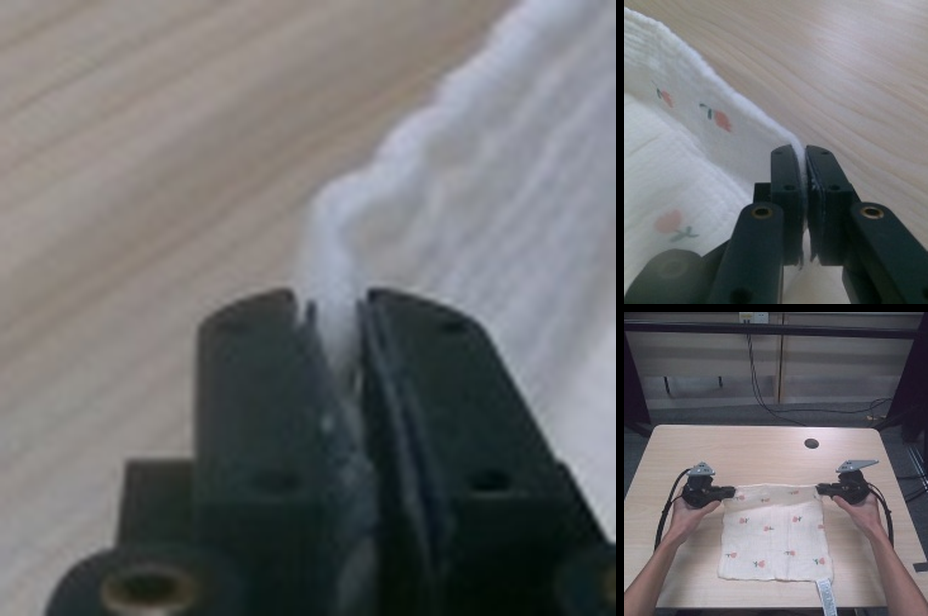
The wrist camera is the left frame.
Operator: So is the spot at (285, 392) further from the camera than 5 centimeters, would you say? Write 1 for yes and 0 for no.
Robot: 1
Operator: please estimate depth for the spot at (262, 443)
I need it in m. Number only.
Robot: 0.085
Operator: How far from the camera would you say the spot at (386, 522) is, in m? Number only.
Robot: 0.090
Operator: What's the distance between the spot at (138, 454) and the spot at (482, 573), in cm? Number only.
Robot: 10.7
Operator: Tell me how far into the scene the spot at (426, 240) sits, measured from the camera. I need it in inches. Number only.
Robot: 5.8
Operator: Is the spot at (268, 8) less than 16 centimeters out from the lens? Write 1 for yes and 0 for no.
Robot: 0
